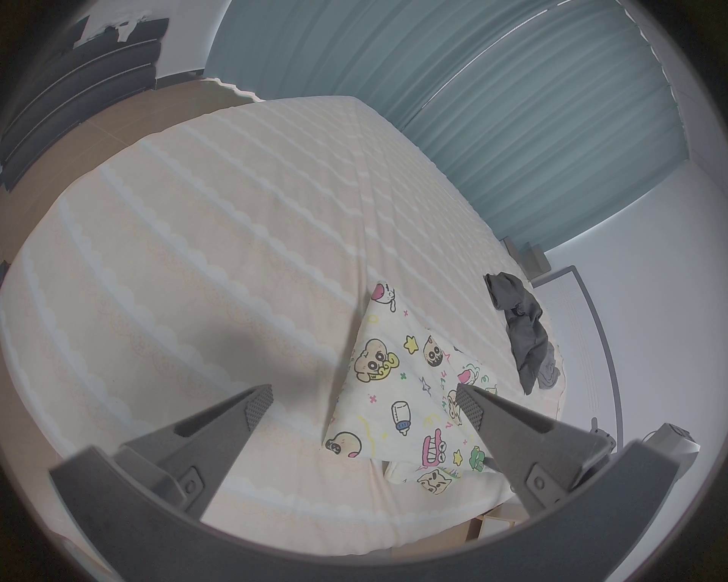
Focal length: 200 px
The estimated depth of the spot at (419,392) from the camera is 0.20 metres.
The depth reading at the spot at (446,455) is 0.19 metres.
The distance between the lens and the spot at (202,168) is 0.20 metres.
